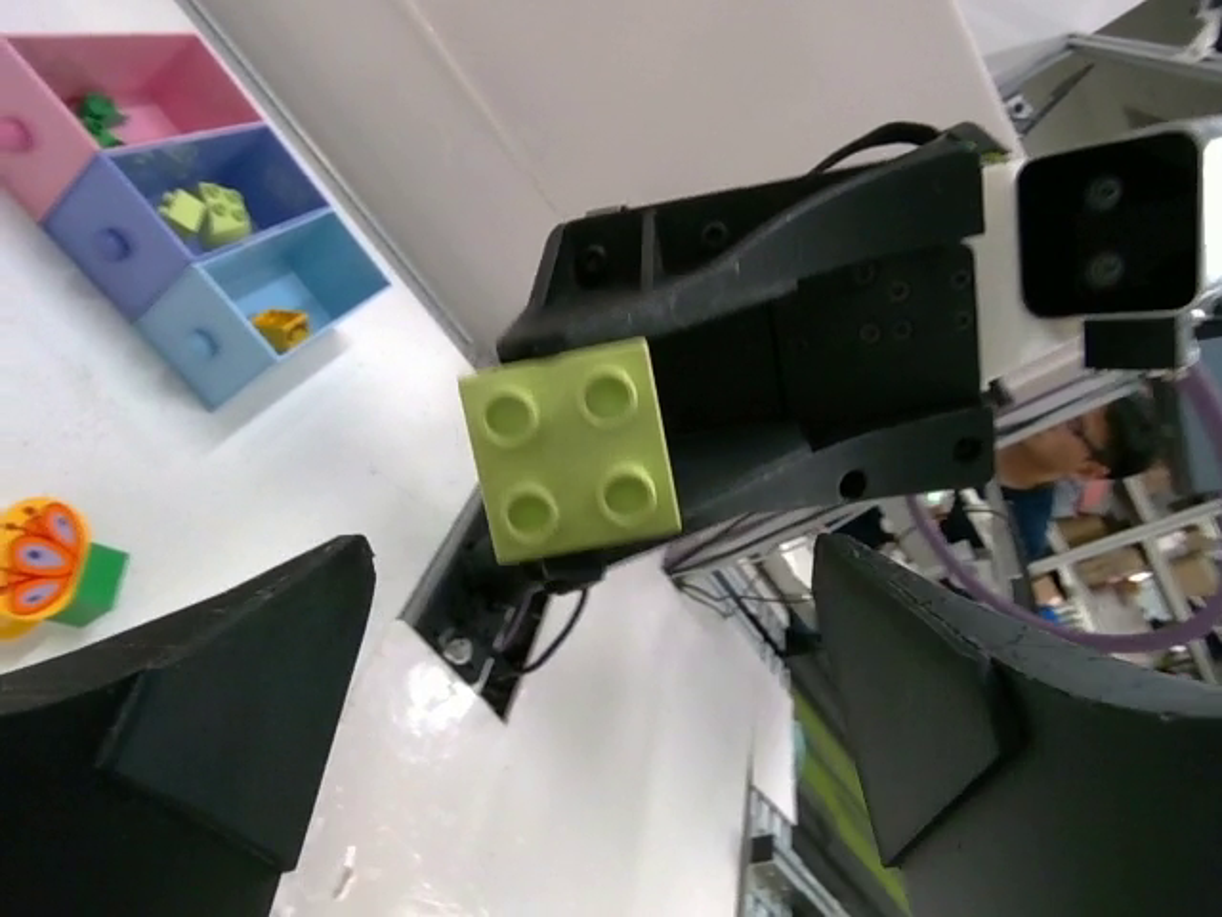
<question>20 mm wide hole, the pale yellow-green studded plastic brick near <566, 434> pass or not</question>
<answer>no</answer>
